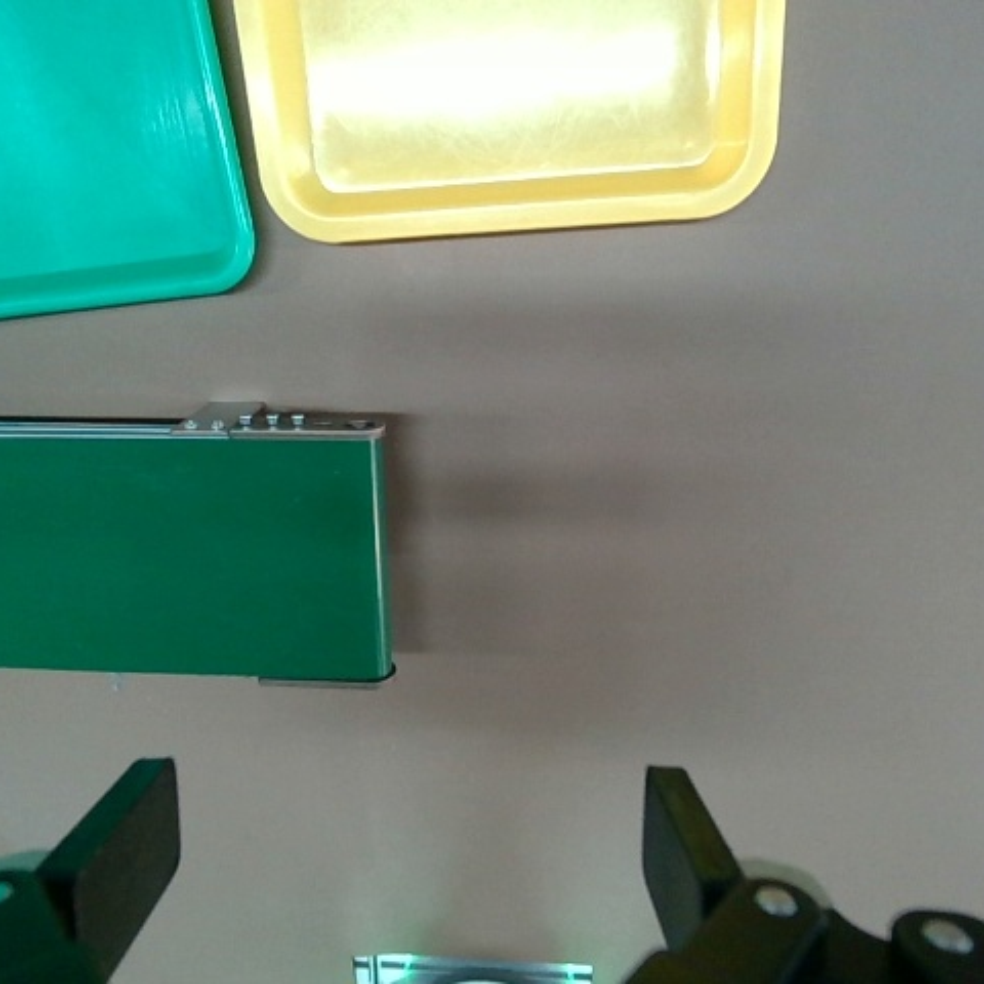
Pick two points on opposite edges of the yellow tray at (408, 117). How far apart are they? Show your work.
True size ≈ 26.5 cm
Edges: (253, 120), (775, 120)
Size in pixels = 775 − 253 = 522 px
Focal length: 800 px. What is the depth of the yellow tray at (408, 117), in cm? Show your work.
Depth = focal length × true size / size in pixels = 800 × 26.5 / 522 = 40.6 cm
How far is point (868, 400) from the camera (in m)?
0.463
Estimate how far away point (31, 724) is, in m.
0.592
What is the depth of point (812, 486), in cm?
48.5
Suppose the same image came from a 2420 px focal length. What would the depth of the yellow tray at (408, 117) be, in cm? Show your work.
Depth = focal length × true size / size in pixels = 2420 × 26.5 / 522 = 122.9 cm
